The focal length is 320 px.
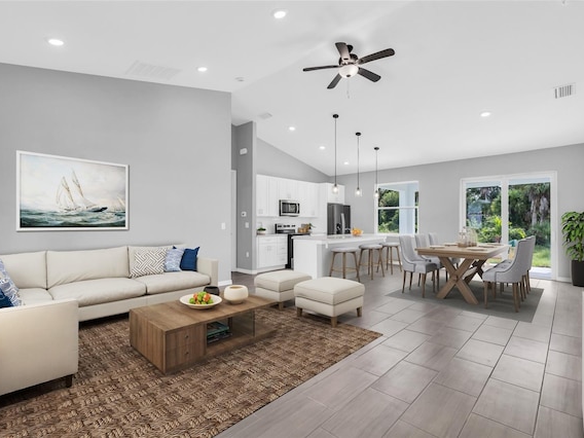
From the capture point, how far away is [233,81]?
4964 millimetres

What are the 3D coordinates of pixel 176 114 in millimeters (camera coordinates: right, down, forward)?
(-1832, -1647, 4976)

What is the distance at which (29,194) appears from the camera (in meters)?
3.74

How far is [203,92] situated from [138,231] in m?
2.52

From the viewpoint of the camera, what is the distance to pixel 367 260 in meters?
7.44

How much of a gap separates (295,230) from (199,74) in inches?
176

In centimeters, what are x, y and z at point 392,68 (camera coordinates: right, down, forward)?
(140, -212, 453)

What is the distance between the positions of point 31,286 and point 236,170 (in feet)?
14.6

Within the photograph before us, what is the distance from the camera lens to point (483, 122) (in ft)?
18.5

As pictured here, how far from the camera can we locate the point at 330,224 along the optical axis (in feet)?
28.7

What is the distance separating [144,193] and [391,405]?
414cm

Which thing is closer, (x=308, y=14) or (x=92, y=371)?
(x=92, y=371)

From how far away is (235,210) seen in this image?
718 cm

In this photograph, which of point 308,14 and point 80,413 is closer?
point 80,413

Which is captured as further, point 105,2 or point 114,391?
point 105,2

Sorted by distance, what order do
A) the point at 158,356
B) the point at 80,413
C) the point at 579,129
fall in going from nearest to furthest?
the point at 80,413 < the point at 158,356 < the point at 579,129

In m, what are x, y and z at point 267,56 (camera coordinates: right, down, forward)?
(-0.33, -2.15, 4.20)

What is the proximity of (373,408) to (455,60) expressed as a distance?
4212 millimetres

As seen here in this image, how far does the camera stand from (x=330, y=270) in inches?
226

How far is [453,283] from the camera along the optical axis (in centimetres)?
473

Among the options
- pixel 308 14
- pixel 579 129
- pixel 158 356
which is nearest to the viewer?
pixel 158 356

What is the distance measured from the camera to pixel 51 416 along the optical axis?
1877 millimetres

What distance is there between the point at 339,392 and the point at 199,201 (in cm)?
387
